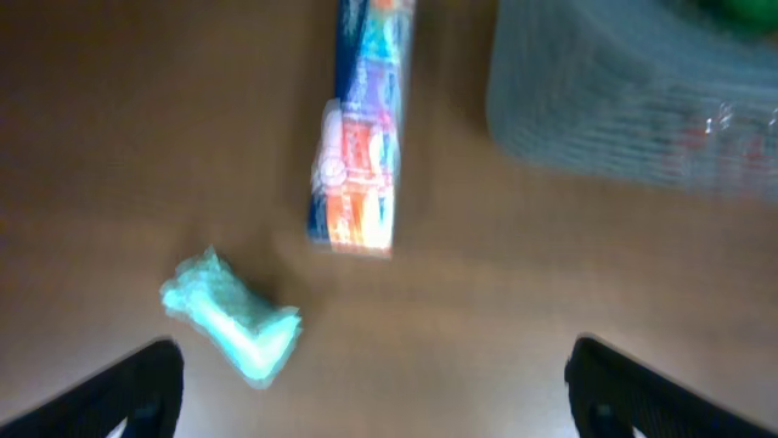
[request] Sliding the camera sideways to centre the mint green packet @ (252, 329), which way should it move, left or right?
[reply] left
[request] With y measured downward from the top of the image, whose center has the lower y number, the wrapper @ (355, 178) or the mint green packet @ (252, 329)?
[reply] the wrapper
